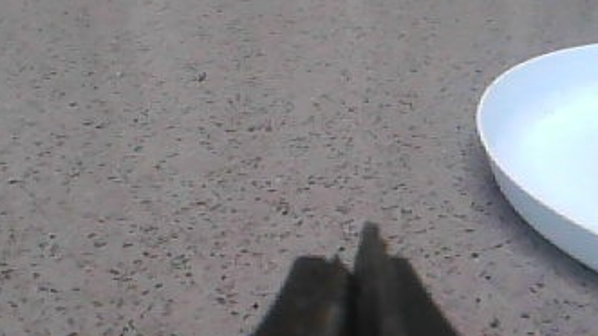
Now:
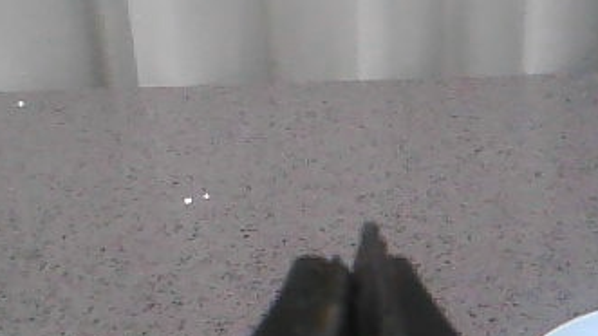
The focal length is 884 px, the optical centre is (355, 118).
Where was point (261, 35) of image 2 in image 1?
out of view
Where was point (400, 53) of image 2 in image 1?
out of view
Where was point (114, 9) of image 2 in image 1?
out of view
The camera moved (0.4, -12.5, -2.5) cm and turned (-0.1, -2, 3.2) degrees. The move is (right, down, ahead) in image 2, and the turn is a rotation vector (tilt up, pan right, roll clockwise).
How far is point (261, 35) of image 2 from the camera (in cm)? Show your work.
Same point in image 1: out of view, so can't triangulate
Depth ≈ 71.5 cm
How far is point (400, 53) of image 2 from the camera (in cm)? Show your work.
Same point in image 1: out of view, so can't triangulate
Depth ≈ 70.8 cm
